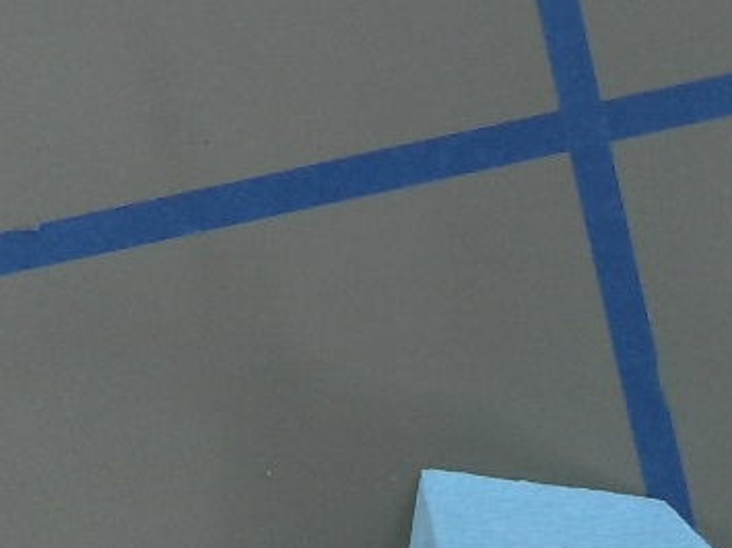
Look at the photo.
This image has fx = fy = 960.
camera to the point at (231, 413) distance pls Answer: approx. 9.0 inches
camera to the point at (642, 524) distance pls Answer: approx. 7.9 inches
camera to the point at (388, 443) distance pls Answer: approx. 9.0 inches
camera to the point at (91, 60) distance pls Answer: approx. 8.8 inches
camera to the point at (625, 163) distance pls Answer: approx. 8.9 inches
